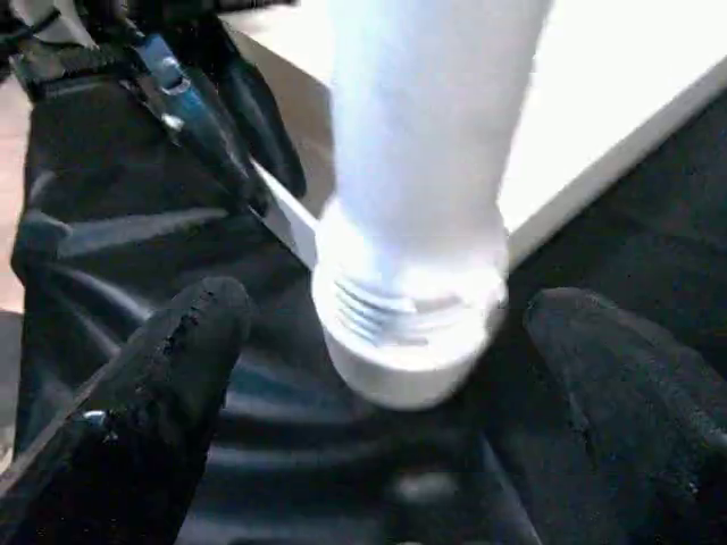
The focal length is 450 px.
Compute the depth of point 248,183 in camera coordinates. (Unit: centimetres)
18.4 centimetres.

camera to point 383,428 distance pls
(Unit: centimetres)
15.1 centimetres.

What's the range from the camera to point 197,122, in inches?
7.5 inches.

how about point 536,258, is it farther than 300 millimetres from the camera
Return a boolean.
False

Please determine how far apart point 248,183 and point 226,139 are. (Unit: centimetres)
2.1 centimetres.

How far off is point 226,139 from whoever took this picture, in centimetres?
18.6 centimetres.

